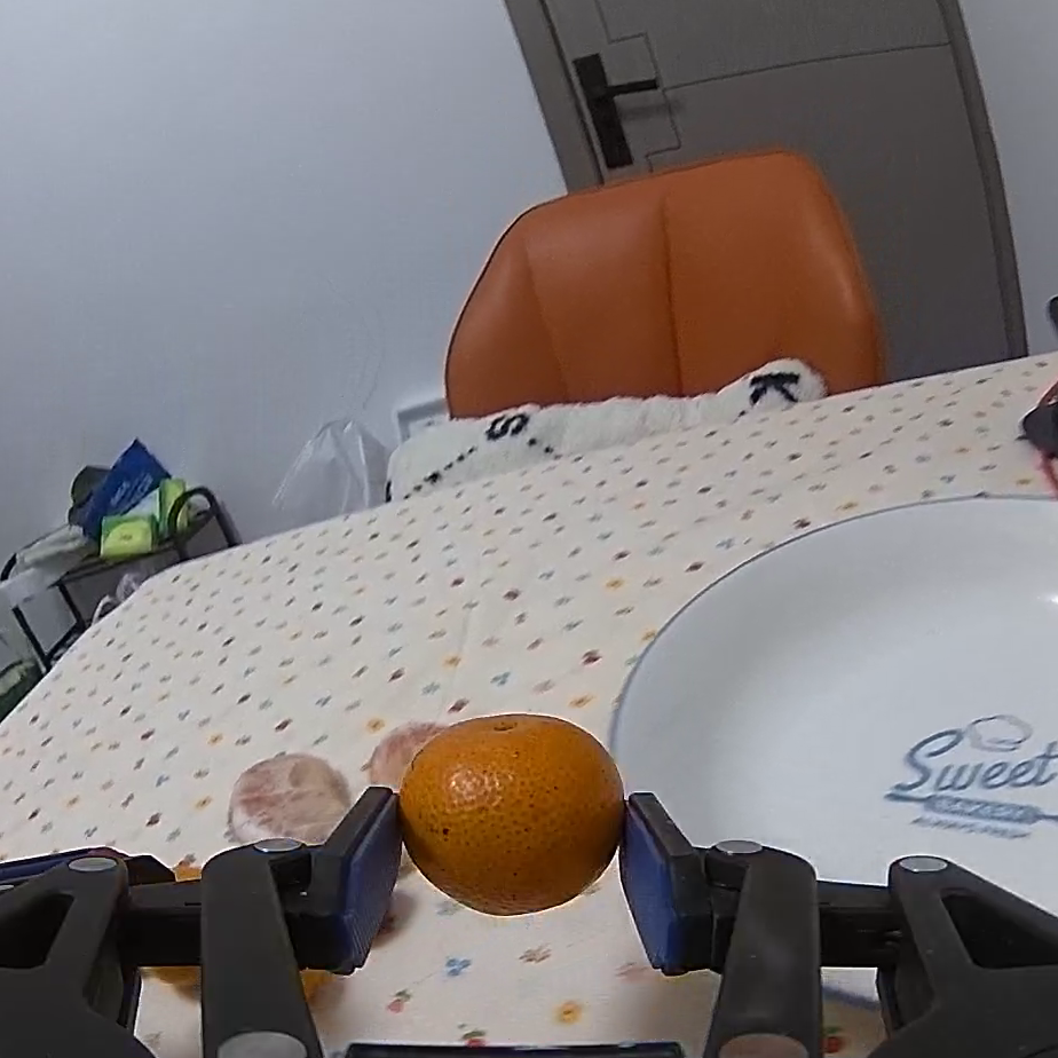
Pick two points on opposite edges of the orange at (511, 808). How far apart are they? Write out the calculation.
Actual size ≈ 3.3 cm
Edge pixels: (500, 714), (525, 914)
Size in pixels = √((525 − 500)² + (914 − 714)²) = 202 px
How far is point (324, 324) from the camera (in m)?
1.745
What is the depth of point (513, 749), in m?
0.131
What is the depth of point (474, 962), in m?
0.221
